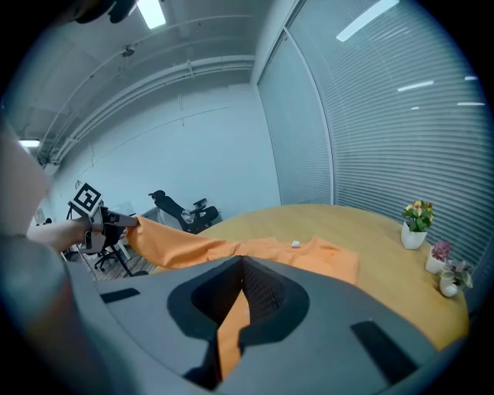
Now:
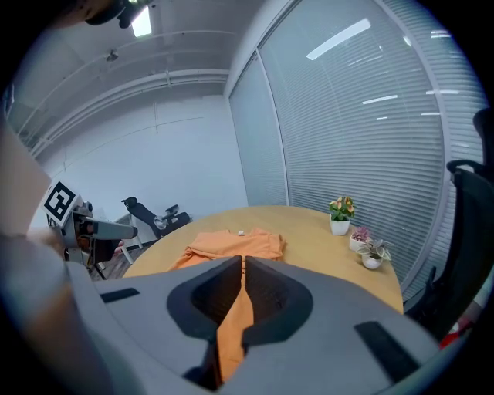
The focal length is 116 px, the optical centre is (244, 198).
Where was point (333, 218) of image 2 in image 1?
[411, 229]
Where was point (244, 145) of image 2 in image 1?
[277, 135]
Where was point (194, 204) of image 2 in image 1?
[224, 197]
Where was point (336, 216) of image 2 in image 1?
[417, 226]
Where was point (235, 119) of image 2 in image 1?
[266, 108]
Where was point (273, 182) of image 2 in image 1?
[314, 176]
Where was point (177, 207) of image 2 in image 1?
[205, 200]
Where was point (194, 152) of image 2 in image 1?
[222, 144]
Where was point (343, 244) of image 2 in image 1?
[417, 262]
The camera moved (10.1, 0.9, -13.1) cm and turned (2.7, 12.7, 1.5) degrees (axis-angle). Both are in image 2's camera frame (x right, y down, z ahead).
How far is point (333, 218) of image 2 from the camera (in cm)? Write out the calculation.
Match in image 1: (411, 229)
Lens distortion: too large to triangulate
Depth by eye: about 36.5 cm
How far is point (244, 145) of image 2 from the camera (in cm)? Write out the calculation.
Match in image 1: (277, 135)
Lens distortion: too large to triangulate
Depth by eye: about 170.8 cm
